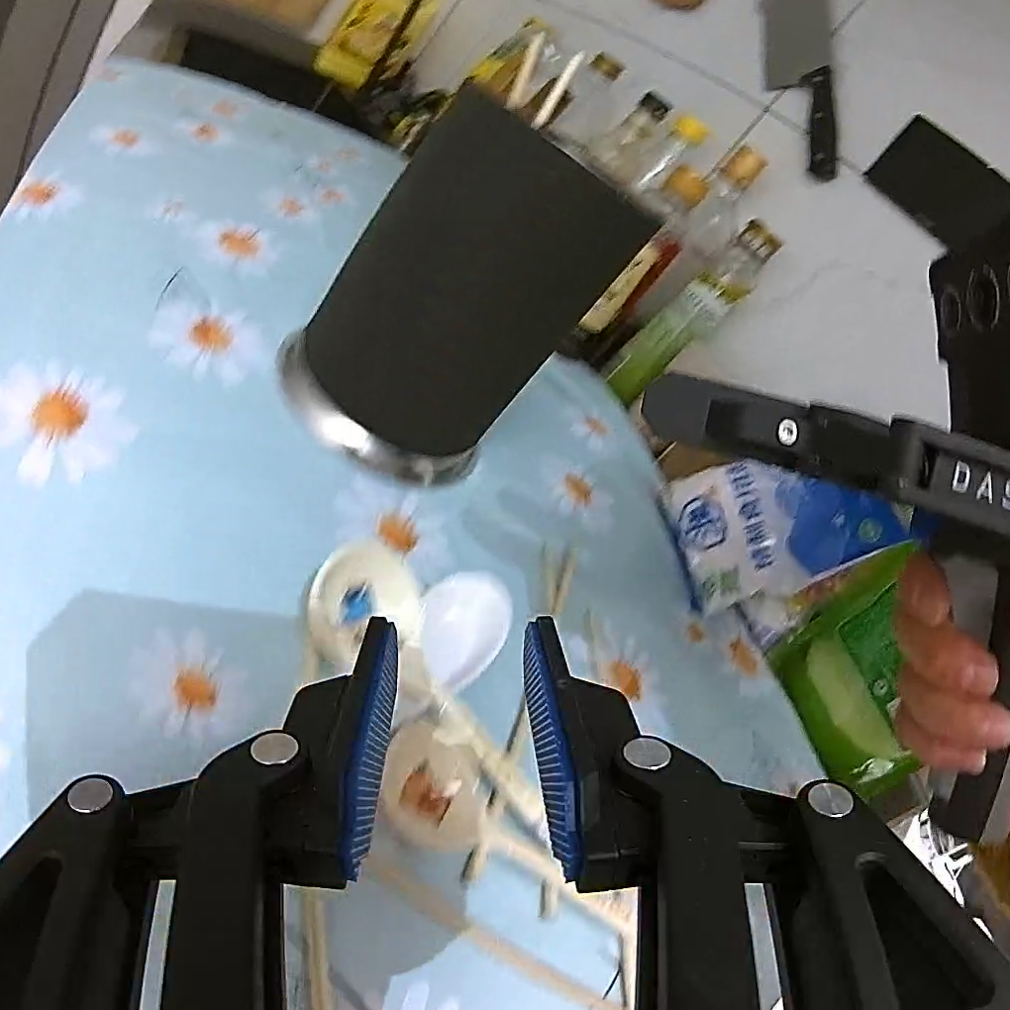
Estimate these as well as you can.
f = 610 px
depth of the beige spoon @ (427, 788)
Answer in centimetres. 18.3 centimetres
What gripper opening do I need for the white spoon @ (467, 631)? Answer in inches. 1.2 inches
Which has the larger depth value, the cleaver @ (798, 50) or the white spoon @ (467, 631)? The cleaver
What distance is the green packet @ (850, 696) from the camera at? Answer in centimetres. 33.7 centimetres
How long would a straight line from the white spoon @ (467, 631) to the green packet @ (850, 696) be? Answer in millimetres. 298 millimetres
